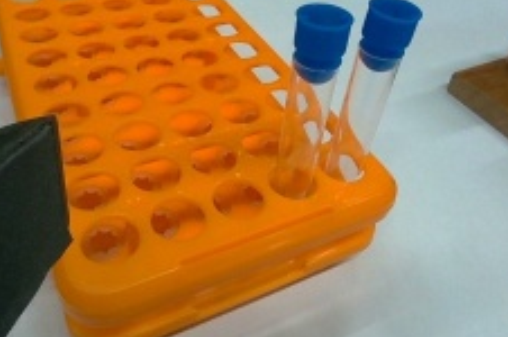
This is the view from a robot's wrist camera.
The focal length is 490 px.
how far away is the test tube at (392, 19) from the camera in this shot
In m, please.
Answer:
It's 0.144 meters away.
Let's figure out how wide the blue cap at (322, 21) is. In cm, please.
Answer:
Around 1.4 centimeters across.
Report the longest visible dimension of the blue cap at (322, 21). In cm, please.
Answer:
My estimate is 2.2 centimeters.
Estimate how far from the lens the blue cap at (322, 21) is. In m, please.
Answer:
Somewhere near 0.139 meters.
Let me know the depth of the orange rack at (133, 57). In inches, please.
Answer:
Roughly 9.3 inches from the viewpoint.
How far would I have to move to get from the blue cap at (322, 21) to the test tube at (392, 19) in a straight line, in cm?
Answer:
About 2.2 centimeters.
